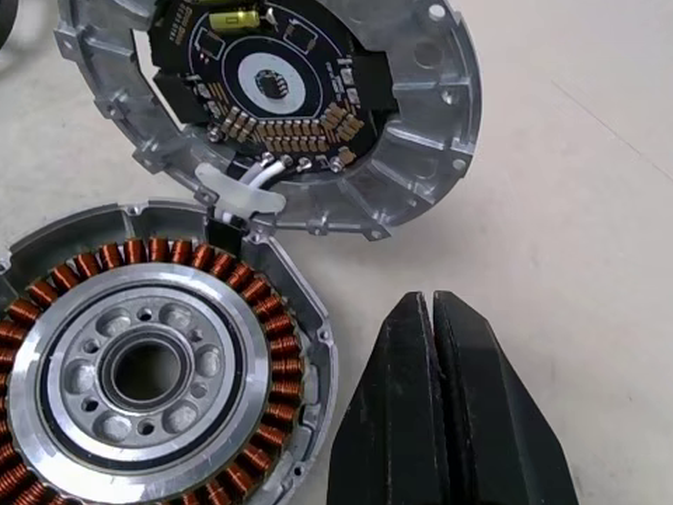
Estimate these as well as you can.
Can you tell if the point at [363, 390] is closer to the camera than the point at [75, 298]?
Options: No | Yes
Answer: Yes
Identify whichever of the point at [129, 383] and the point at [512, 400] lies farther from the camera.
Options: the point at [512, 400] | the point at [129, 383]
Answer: the point at [129, 383]
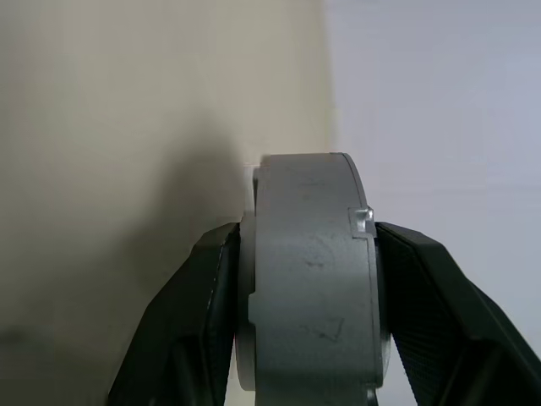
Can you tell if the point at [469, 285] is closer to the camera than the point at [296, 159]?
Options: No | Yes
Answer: Yes
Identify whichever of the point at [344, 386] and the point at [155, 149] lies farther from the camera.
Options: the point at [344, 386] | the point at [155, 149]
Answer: the point at [155, 149]
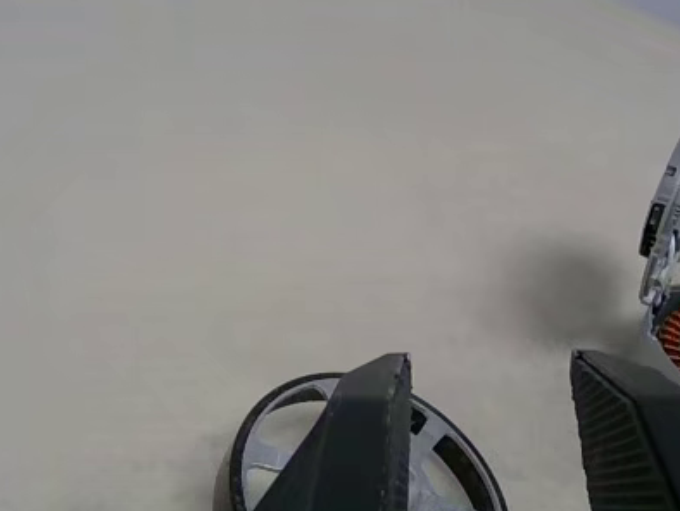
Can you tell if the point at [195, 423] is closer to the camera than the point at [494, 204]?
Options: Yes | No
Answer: Yes
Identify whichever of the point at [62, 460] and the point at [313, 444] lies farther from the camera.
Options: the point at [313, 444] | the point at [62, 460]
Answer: the point at [62, 460]
